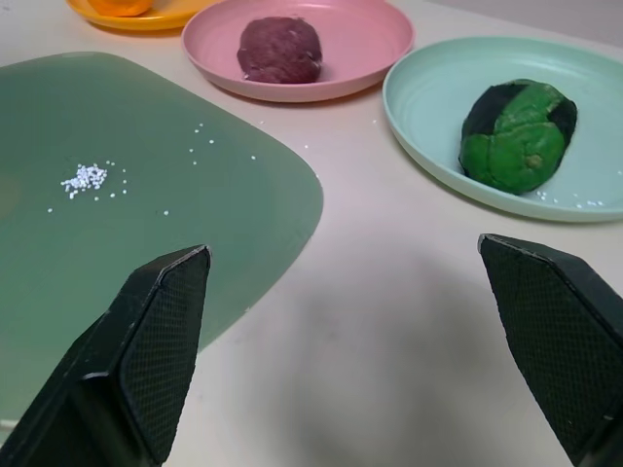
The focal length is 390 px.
Between the spot at pixel (570, 220) and the spot at pixel (80, 45), the one lying at greater depth is the spot at pixel (80, 45).
For the spot at pixel (234, 438) versus the spot at pixel (116, 119), closer to the camera is the spot at pixel (234, 438).
The scene depth at the spot at pixel (341, 239) is 203 mm.
